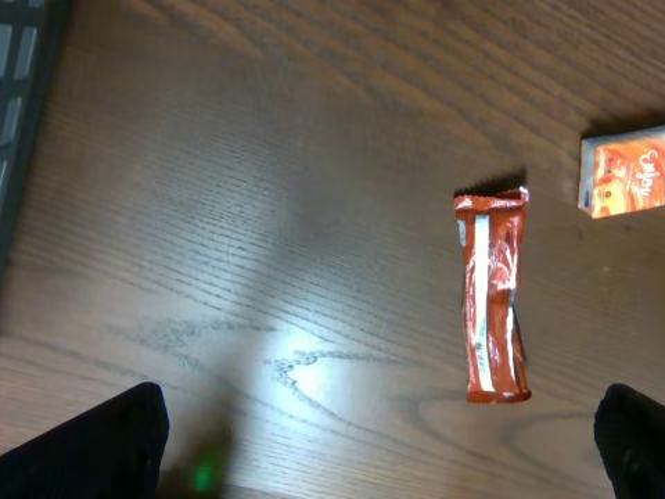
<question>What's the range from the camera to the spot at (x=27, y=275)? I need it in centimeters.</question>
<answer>Around 33.7 centimetres</answer>
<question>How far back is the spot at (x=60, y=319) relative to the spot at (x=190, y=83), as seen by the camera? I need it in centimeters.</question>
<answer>Around 5.6 centimetres</answer>
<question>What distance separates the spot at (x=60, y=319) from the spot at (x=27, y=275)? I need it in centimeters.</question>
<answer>Around 3.8 centimetres</answer>
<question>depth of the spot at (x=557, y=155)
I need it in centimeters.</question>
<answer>Around 30.6 centimetres</answer>
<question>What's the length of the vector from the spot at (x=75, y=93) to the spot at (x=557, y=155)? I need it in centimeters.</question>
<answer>Around 32.1 centimetres</answer>
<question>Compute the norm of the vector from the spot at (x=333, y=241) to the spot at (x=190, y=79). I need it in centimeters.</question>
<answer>Around 14.0 centimetres</answer>
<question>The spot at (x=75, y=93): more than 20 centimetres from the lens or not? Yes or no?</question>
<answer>Yes</answer>
